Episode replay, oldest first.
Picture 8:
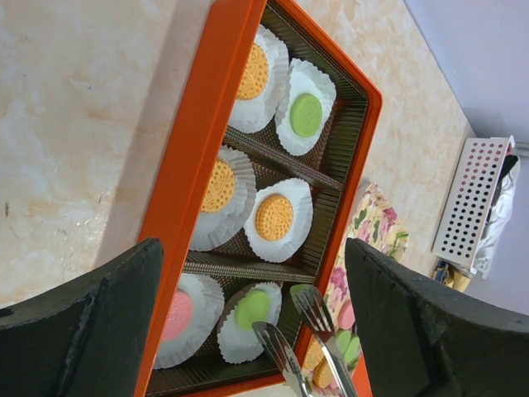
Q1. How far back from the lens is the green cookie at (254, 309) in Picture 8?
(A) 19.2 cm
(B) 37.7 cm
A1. B

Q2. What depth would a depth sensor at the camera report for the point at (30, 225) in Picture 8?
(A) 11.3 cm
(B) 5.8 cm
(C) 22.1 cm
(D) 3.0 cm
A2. C

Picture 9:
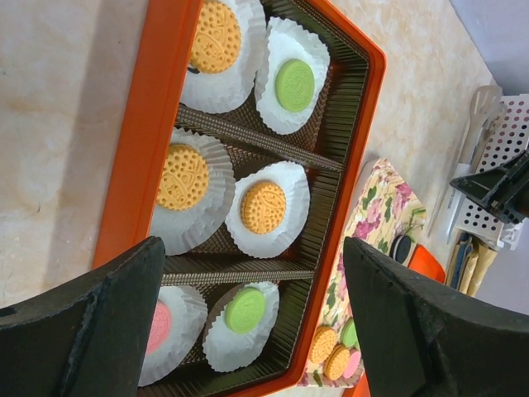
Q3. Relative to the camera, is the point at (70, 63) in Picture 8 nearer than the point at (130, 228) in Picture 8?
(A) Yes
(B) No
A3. A

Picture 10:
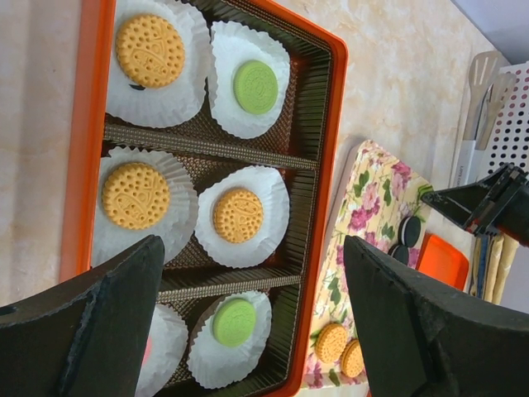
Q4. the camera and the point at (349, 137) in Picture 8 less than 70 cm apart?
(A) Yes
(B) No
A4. A

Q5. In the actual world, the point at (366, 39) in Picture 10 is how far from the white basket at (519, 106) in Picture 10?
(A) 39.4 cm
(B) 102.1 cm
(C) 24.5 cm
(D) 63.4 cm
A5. A

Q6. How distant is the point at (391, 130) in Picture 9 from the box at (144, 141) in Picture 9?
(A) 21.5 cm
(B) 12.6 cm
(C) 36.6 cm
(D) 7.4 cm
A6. C

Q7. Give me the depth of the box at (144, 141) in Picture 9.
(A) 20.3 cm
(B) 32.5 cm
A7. A

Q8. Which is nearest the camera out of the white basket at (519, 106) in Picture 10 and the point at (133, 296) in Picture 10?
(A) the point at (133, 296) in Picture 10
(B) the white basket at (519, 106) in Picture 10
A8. A

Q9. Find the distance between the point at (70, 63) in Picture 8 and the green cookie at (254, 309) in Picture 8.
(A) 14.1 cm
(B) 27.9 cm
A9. B

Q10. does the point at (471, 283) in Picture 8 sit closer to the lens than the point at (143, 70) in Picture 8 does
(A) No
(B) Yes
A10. A

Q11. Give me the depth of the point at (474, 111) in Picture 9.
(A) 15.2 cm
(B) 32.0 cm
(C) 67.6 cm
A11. C

